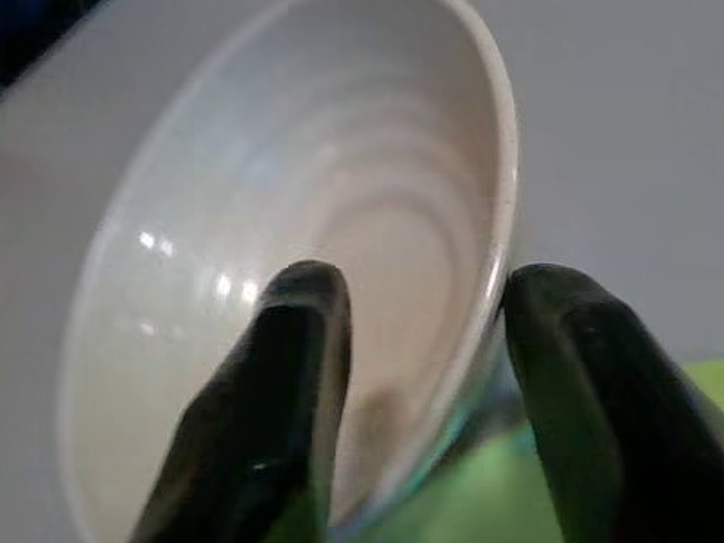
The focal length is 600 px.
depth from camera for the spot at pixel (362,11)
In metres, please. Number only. 0.156
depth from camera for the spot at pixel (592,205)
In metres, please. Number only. 0.149
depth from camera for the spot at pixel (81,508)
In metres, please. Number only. 0.162
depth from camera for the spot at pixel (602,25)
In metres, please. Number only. 0.168
